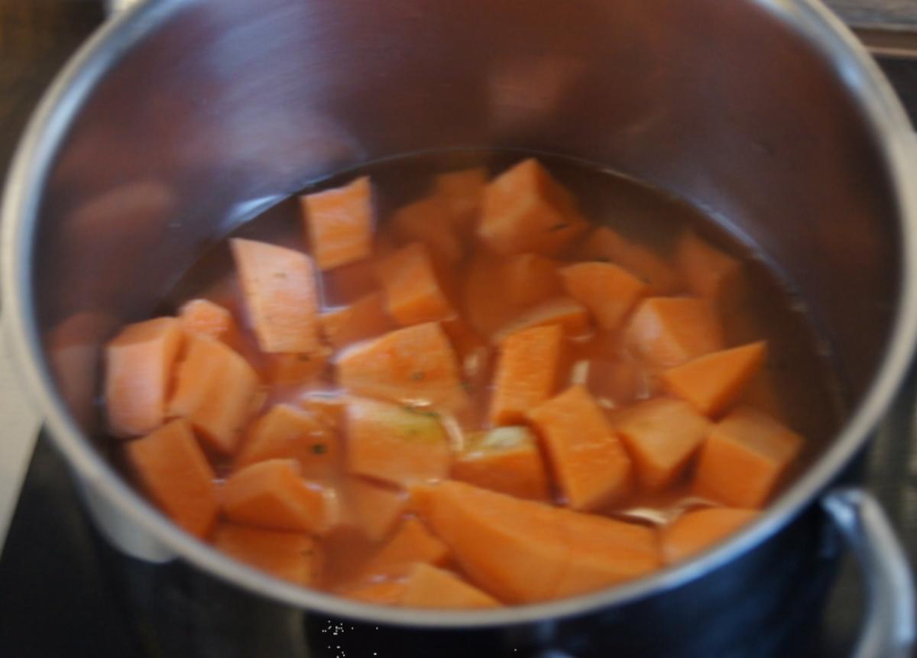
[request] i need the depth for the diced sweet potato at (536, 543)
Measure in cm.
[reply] 37.3 centimeters
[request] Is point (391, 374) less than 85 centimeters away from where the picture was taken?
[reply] yes
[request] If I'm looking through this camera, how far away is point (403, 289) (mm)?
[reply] 456 millimeters
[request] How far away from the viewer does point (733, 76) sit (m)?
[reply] 0.450 meters
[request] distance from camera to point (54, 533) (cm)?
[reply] 41.4 centimeters
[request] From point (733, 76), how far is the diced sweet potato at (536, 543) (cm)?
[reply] 15.5 centimeters
